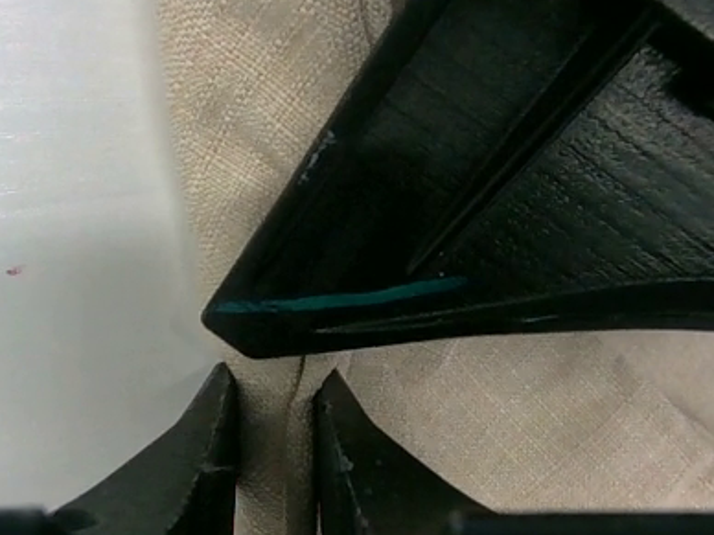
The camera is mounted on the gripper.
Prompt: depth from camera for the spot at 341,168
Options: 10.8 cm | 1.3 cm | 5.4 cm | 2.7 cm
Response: 10.8 cm

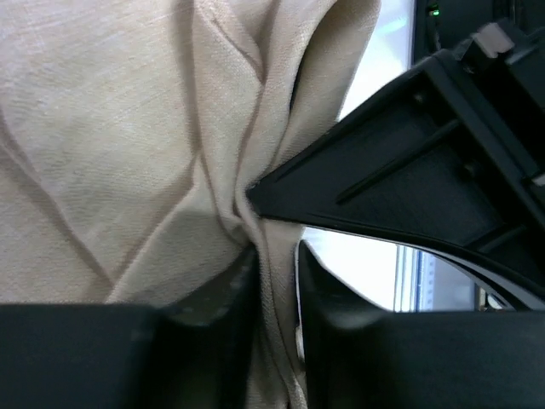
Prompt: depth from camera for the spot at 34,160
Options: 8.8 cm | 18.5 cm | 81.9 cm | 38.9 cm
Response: 8.8 cm

